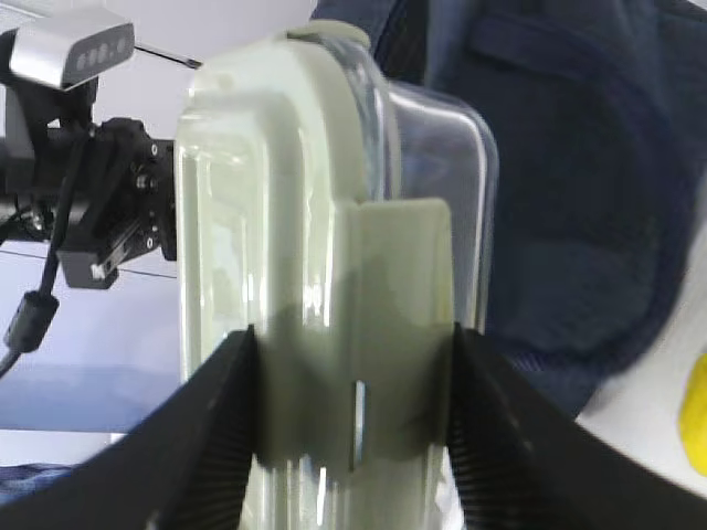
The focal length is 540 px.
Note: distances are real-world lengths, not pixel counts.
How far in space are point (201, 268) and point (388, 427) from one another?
0.067 metres

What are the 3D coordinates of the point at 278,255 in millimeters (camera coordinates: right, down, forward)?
(-14, 2, 98)

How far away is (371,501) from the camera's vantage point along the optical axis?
102 millimetres

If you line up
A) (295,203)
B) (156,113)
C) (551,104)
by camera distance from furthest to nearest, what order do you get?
(156,113) > (551,104) > (295,203)

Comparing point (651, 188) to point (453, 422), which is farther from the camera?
point (651, 188)

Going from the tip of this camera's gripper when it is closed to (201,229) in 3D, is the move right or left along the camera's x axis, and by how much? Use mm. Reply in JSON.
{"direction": "left", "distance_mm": 37}

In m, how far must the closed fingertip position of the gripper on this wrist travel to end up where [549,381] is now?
0.223

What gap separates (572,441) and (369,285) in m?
0.038

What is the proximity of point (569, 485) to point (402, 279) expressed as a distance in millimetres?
42

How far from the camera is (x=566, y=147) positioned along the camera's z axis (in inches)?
10.08

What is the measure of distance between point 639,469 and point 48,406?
1309 millimetres

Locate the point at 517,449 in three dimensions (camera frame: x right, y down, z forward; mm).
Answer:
(21, 27, 72)

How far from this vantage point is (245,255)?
113 mm

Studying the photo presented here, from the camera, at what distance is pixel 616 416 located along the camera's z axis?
1.039ft

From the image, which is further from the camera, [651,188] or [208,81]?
[651,188]

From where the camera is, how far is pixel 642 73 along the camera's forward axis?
0.255 meters

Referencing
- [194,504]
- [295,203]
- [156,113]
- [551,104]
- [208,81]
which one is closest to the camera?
[194,504]

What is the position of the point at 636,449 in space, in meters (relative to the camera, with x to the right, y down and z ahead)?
(0.156, 0.114, 0.303)

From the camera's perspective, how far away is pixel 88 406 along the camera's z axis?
3.824ft

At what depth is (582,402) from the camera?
32.8cm

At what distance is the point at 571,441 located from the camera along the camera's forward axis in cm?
7.4

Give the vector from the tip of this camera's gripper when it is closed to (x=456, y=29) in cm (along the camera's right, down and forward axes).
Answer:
(4.3, -11.5, 10.6)

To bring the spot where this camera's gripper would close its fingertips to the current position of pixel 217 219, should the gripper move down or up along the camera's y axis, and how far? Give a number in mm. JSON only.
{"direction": "up", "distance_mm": 31}

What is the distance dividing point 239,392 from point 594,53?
22.4 cm

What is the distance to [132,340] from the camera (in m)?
1.131

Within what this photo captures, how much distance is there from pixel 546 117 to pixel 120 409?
118.9 centimetres

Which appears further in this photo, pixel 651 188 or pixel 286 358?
pixel 651 188
